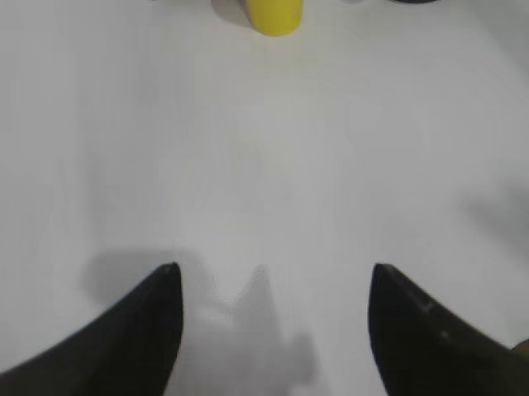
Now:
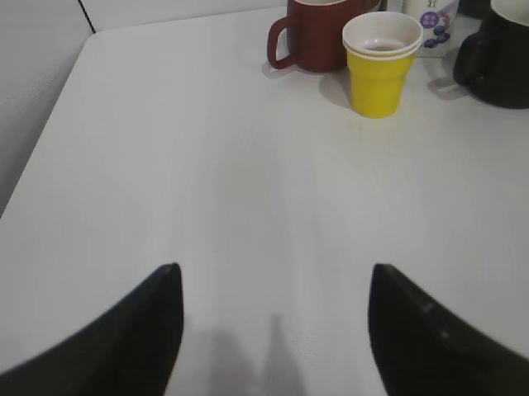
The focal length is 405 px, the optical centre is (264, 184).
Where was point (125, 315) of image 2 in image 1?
on the gripper
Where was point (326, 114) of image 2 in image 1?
[224, 36]
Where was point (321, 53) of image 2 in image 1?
out of view
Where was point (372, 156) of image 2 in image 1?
[281, 83]
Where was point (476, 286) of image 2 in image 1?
[402, 213]
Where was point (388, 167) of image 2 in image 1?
[300, 94]
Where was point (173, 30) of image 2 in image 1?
out of view
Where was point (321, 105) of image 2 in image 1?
[216, 25]
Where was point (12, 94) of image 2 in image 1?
out of view
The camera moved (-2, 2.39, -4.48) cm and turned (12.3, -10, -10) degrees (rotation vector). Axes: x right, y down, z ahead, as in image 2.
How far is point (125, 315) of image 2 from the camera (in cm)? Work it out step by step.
Match in image 1: it moves with the camera, so can't triangulate
Estimated depth ~ 8.6 cm
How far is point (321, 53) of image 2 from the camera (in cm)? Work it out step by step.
Match in image 1: out of view, so can't triangulate
Estimated depth ~ 46.0 cm
